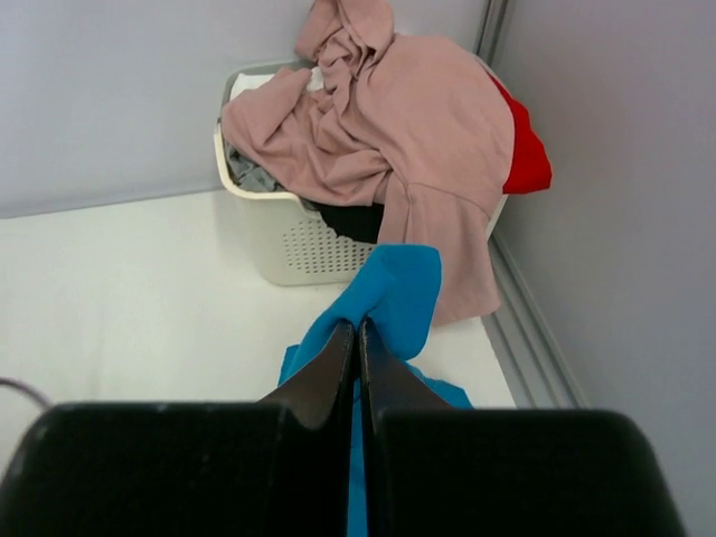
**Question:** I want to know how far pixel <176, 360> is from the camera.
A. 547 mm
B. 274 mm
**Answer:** A

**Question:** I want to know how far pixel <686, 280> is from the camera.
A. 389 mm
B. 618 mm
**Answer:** A

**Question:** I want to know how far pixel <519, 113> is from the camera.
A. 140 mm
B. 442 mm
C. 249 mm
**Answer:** B

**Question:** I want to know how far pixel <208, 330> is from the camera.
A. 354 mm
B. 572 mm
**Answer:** B

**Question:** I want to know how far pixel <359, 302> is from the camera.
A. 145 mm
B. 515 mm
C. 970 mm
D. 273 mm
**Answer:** A

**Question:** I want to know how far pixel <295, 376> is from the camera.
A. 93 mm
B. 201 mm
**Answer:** A

